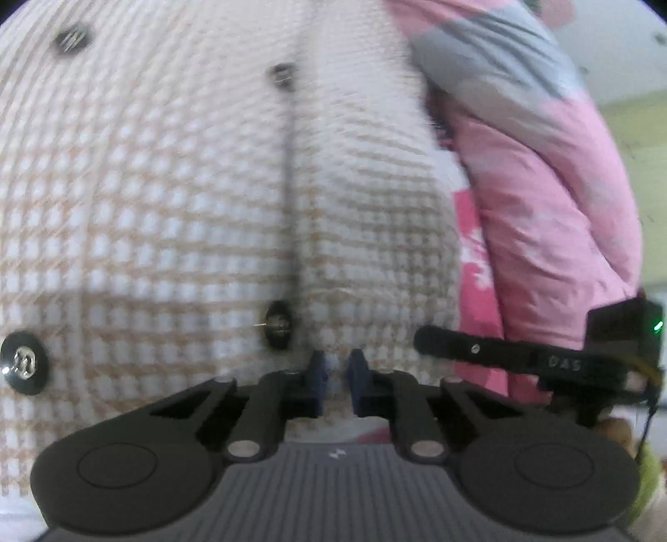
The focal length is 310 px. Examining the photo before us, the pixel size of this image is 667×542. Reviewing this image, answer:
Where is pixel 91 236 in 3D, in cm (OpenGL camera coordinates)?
(-9.7, 2.0, -9.6)

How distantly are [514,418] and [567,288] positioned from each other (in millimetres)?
349

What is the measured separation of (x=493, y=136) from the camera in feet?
1.10

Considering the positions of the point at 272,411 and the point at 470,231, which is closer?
the point at 272,411

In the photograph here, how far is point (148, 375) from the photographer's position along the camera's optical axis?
10.9 centimetres

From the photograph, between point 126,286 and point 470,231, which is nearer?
point 126,286

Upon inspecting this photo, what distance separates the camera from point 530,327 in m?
0.35

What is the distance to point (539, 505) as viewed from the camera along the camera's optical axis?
0.04 metres

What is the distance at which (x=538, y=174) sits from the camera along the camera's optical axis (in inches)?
12.22

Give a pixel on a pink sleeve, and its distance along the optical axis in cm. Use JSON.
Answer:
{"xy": [555, 217], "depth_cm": 30.6}

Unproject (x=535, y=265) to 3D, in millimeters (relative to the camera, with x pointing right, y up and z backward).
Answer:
(252, 25, -336)

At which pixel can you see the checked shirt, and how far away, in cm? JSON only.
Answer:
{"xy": [167, 209], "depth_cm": 11.9}

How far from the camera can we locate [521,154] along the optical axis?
0.32 m

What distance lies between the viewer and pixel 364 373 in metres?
0.11

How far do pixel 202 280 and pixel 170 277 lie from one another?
0.01 meters

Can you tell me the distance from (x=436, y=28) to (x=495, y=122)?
5.97 inches

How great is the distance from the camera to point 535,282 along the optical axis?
1.113ft

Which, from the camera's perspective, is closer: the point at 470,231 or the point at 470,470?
the point at 470,470

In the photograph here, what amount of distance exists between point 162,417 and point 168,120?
130mm
